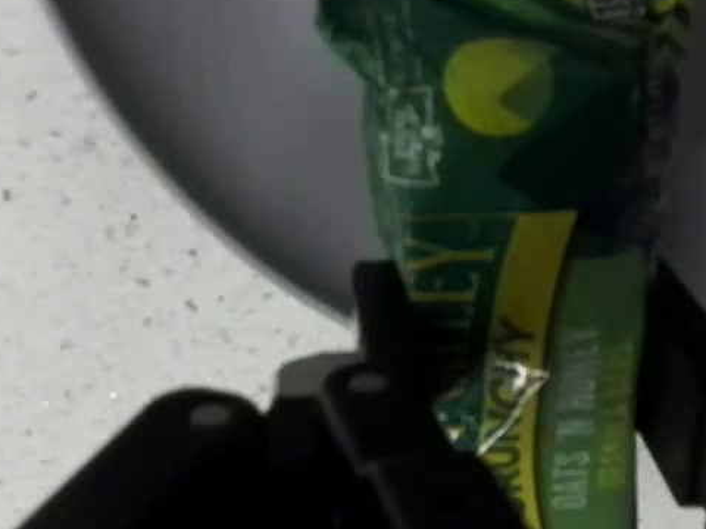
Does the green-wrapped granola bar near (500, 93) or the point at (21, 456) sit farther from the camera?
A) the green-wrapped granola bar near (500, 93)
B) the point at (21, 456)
B
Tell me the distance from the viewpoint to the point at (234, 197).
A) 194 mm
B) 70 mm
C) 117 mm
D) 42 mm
A
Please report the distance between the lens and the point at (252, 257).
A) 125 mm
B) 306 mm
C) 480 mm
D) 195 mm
D
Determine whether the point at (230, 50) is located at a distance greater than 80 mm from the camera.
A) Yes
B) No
A
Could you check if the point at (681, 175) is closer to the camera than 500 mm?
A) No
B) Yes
B
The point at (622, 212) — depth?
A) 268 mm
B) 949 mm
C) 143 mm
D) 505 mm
C
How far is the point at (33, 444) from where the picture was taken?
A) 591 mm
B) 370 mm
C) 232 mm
C
